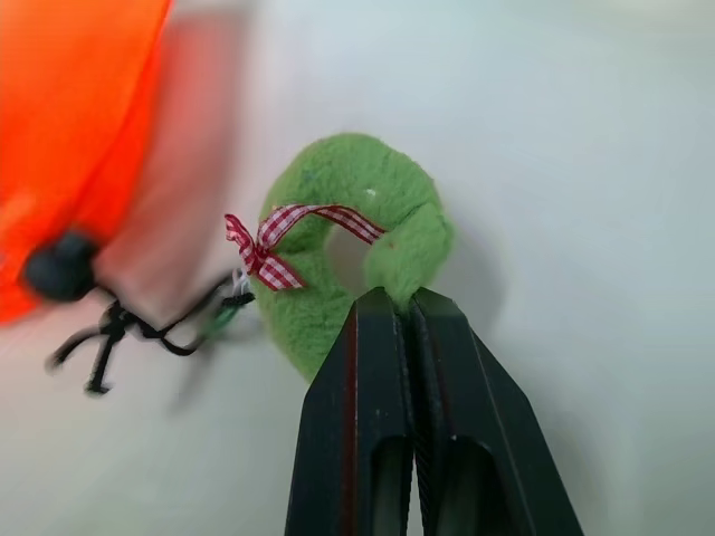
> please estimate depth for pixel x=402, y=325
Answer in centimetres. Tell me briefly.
The z-distance from the camera to pixel x=402, y=325 is 9 cm.
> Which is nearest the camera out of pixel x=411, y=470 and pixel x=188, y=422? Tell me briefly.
Of pixel x=411, y=470 and pixel x=188, y=422, the lower depth value goes to pixel x=411, y=470.
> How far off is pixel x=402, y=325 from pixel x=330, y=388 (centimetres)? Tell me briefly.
Pixel x=402, y=325 lies at a distance from pixel x=330, y=388 of about 3 cm.
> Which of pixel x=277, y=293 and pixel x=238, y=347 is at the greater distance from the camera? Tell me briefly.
Of pixel x=277, y=293 and pixel x=238, y=347, the more remote from the camera is pixel x=238, y=347.
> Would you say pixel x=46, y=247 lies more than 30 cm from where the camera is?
no
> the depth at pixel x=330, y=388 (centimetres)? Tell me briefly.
The camera is separated from pixel x=330, y=388 by 7 cm.
